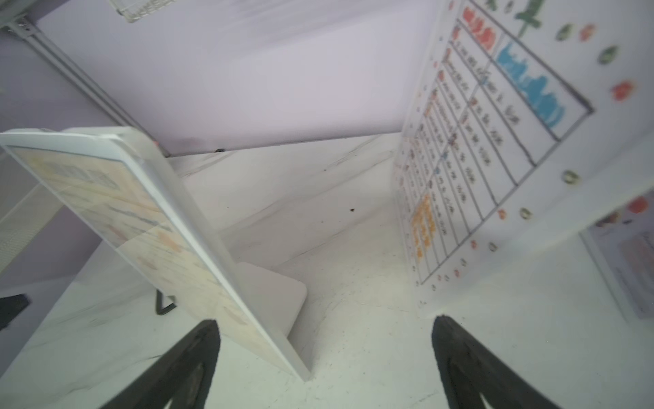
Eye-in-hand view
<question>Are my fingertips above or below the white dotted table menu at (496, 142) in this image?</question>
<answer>below</answer>
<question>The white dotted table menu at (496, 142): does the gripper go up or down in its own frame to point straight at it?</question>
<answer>up</answer>
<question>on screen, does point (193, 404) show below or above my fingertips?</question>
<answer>below</answer>
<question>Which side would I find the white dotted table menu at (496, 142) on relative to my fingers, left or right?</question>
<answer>right</answer>
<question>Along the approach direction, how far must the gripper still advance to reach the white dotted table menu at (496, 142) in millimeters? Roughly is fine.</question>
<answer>around 91 millimeters</answer>
